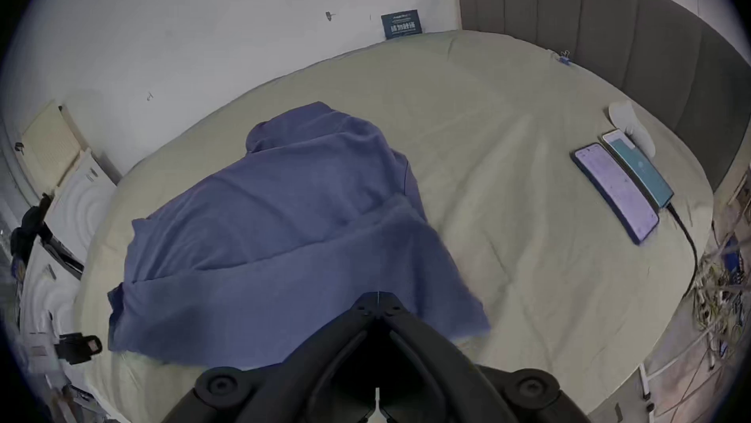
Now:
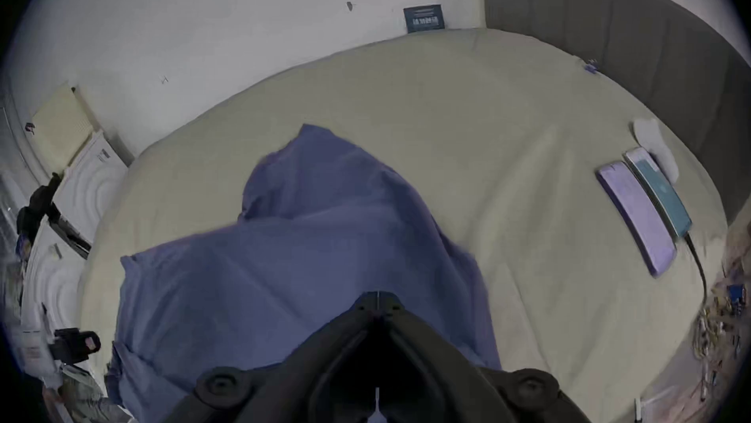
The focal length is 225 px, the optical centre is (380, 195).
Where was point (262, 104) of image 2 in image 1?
[248, 115]
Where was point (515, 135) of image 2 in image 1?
[489, 126]
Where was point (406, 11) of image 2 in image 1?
[384, 18]
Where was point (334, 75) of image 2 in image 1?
[316, 83]
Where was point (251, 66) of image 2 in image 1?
[236, 78]
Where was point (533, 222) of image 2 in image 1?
[510, 202]
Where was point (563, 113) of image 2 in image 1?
[536, 103]
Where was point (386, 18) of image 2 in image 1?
[364, 27]
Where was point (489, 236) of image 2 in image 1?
[468, 218]
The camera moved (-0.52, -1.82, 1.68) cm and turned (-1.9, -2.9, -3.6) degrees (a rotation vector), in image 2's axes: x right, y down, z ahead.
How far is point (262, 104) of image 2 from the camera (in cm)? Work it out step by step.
Same point in image 1: (248, 115)
Lens distortion: too large to triangulate
Depth ≈ 57.2 cm
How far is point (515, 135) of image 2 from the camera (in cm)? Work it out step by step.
Same point in image 1: (489, 126)
Lens distortion: too large to triangulate
Depth ≈ 27.7 cm
